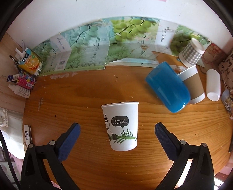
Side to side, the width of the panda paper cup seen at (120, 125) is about six centimetres.
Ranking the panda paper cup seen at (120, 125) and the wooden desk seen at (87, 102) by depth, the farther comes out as the wooden desk.
